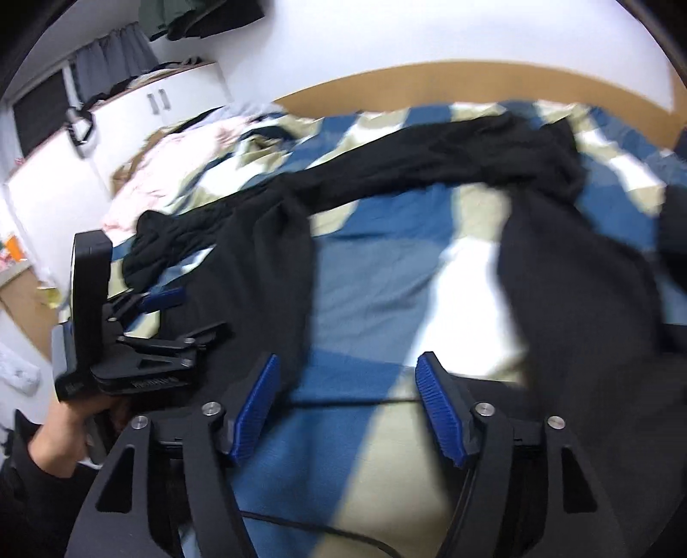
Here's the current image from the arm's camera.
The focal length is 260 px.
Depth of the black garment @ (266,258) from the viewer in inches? approximately 12 inches
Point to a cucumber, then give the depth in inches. can't see any cucumber
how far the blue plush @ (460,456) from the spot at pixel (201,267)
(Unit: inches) not visible
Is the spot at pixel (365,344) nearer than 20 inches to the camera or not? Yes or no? yes
